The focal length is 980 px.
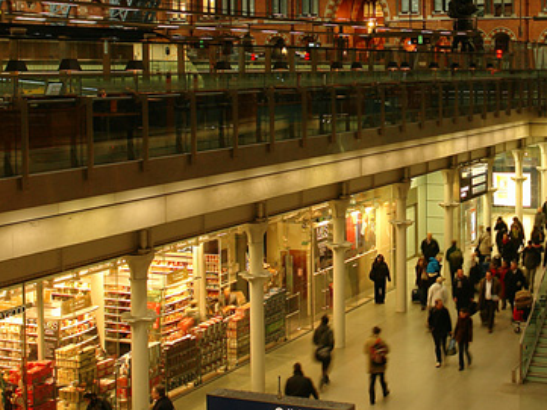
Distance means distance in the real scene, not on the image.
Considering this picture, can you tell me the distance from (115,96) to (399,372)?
26.6ft

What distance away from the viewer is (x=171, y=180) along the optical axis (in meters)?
13.0

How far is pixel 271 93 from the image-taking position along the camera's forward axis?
14948 mm

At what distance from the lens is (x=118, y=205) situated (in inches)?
490

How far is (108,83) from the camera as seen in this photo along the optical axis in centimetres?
1196

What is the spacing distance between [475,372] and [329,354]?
105 inches

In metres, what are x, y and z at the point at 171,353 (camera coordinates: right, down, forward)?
(-1.60, 2.38, 16.78)

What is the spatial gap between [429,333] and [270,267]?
135 inches

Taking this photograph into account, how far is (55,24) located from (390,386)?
9971 mm

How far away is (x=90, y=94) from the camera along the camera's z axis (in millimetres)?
11557

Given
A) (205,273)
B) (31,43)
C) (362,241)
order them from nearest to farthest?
(31,43) < (205,273) < (362,241)

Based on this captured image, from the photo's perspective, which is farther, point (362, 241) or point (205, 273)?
point (362, 241)

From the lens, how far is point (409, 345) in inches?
761

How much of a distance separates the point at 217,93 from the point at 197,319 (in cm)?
526

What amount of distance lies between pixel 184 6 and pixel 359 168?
133 feet

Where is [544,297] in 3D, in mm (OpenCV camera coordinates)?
(4892, 1684, 17469)

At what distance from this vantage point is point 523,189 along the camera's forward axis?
2974 cm

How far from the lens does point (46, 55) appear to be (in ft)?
38.2

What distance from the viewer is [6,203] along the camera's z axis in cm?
1062

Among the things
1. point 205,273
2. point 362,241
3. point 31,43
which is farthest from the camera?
point 362,241

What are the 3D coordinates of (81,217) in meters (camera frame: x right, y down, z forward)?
(-2.18, 0.11, 11.84)

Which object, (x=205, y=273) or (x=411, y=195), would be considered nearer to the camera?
(x=205, y=273)
